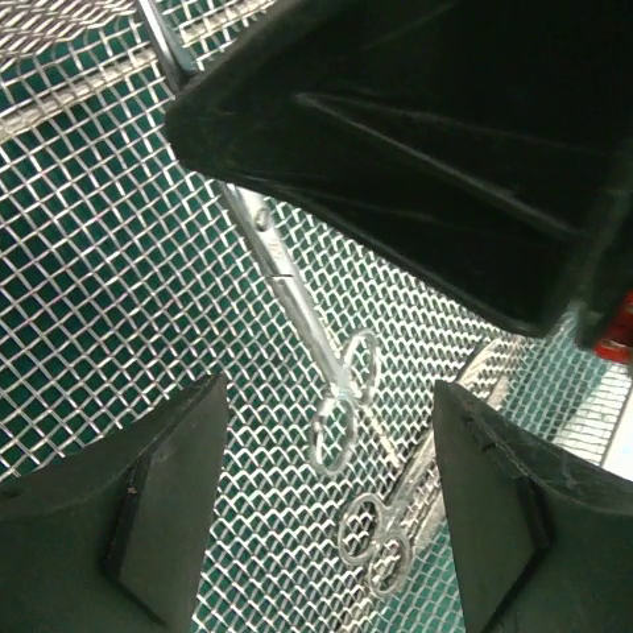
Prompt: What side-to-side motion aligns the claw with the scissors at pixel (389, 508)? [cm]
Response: Right: 2.5 cm

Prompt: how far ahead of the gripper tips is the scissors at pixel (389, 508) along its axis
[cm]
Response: 1.1 cm

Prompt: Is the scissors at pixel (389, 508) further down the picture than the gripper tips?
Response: Yes

